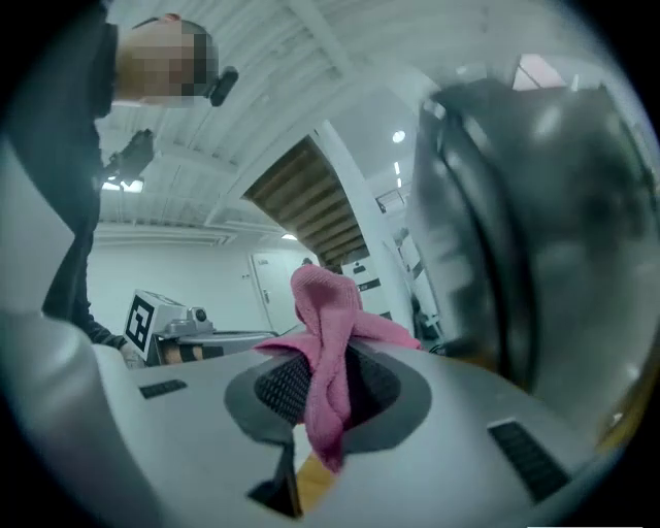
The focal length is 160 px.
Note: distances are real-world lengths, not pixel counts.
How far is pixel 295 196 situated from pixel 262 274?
2.184 metres

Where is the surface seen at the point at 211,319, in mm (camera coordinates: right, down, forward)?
(-1993, 1038, 2258)

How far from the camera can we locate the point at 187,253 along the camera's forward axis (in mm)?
2315

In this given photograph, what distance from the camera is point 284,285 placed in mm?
4057

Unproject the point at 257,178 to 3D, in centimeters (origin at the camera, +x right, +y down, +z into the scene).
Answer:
(-87.0, -101.5, 174.0)

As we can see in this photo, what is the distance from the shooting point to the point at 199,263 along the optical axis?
2.464 metres

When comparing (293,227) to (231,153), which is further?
(293,227)

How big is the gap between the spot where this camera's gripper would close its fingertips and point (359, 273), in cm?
184.6

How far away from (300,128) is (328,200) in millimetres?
1142

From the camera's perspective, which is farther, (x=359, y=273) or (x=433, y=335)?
(x=359, y=273)

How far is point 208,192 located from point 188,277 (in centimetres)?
154.5

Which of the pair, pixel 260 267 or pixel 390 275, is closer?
pixel 390 275

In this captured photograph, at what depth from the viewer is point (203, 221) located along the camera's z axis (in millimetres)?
2160

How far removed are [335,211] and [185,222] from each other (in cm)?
249.1

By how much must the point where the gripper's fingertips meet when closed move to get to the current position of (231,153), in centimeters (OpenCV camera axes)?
(-111.1, -130.8, 134.9)

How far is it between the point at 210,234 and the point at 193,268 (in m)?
0.742

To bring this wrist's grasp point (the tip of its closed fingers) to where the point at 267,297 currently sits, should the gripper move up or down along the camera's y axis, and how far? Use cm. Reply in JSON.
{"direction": "down", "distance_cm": 83.8}

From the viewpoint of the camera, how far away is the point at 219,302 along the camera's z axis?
2509 mm

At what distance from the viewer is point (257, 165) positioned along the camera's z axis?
1.553 meters

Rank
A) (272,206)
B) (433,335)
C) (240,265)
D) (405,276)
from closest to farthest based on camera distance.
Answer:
(433,335), (405,276), (272,206), (240,265)

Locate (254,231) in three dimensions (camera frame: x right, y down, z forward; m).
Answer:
(-1.419, -0.552, 2.876)

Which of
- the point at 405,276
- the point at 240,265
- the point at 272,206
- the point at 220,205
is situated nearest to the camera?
the point at 405,276

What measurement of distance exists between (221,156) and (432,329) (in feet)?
8.727

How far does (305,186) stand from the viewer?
84.48 inches

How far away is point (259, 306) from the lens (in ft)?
10.494

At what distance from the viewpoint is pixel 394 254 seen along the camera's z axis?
4.559 feet

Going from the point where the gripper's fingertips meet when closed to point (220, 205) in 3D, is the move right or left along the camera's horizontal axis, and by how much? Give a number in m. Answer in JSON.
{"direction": "left", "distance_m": 1.463}
